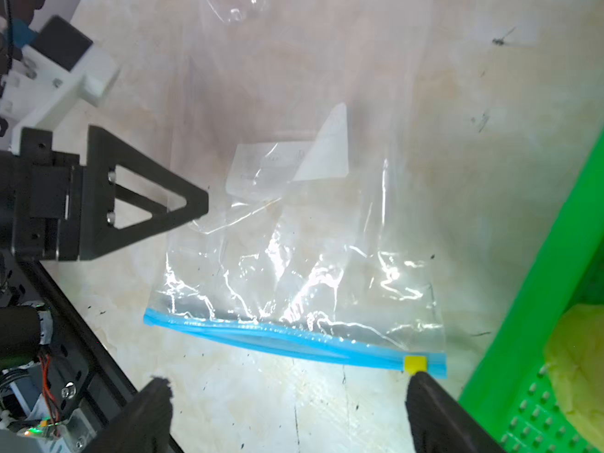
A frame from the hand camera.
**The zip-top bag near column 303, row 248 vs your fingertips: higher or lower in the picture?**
Higher.

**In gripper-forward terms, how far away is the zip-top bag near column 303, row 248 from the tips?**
16.4 centimetres.

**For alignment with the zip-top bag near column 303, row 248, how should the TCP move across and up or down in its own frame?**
1.6 centimetres right, 5.7 centimetres down.

